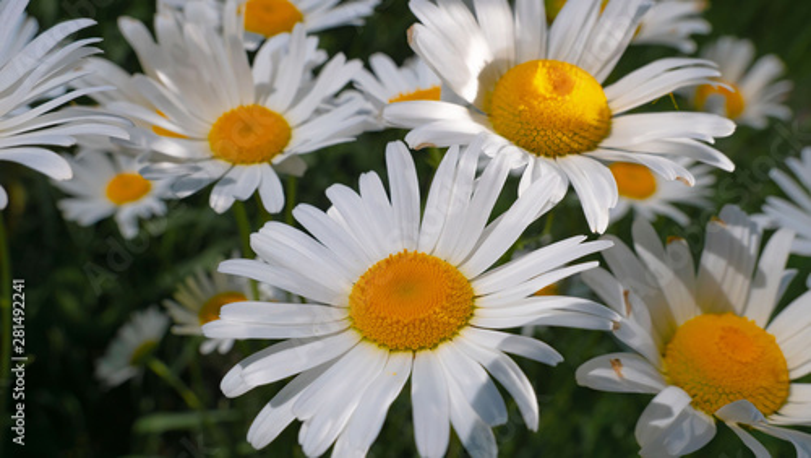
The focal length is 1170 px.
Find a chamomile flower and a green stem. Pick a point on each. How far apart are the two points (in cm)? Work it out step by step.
Chamomile flower: pixel (111, 190), depth ~ 44.3 cm
Green stem: pixel (245, 239), depth ~ 30.9 cm
Offset across the image ~ 7.1 cm
Depth offset = 44.3 - 30.9 = 13.4 cm
Distance = sqrt(offset across the image**2 + depth offset**2) = sqrt(7.1**2 + 13.4**2) = 15.2 cm
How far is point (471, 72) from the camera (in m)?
0.299
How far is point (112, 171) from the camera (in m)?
0.453
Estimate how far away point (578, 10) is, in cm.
30.8
